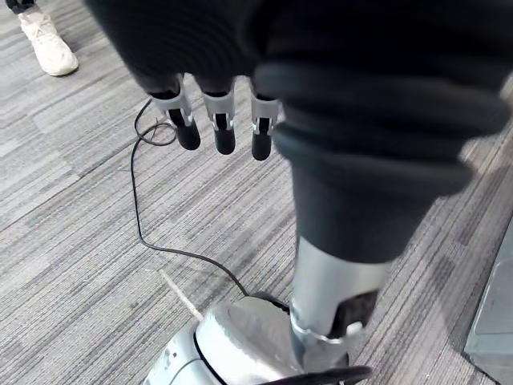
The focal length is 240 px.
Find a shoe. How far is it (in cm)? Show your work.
Position in the image: (48, 53)
Opposite edges: (34, 51), (58, 35)
Size in pixels = √((58 - 34)² + (51 - 35)²) = 29 px
Real size ≈ 8.3 cm
Depth = focal length · real size / size in pixels = 240 · 8.3 / 29 = 68.7 cm
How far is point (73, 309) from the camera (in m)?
0.431
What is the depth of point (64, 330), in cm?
41.5
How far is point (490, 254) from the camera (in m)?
0.469
